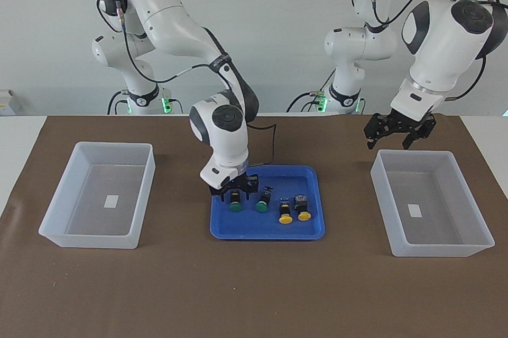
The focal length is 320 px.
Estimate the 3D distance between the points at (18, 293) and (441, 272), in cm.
113.6
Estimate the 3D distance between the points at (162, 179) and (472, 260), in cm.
95.6
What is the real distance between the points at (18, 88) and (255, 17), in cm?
139.7
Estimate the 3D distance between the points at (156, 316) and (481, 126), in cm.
132.3
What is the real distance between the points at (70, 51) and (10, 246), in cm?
116.7
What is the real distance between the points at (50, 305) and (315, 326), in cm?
67.2
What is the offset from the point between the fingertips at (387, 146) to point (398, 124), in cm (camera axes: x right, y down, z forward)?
-1.0, -4.1, -8.3
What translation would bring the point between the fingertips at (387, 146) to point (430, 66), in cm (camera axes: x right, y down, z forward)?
-2.1, -12.2, -22.5
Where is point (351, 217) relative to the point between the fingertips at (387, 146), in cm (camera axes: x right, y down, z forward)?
-3.0, 19.9, 18.4
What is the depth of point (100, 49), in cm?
105.9
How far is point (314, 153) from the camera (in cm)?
114.4
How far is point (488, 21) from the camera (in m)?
0.523
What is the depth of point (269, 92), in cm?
195.8
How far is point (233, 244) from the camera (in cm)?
93.4
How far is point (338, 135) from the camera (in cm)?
119.0
